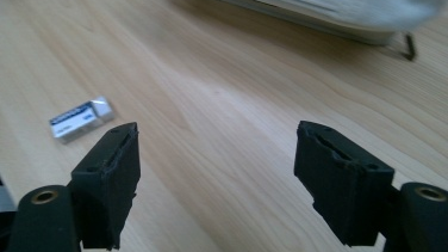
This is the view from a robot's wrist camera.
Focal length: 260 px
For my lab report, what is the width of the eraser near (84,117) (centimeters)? About 2.0 cm across.
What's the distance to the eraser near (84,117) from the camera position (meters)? I'd estimate 0.189 m.
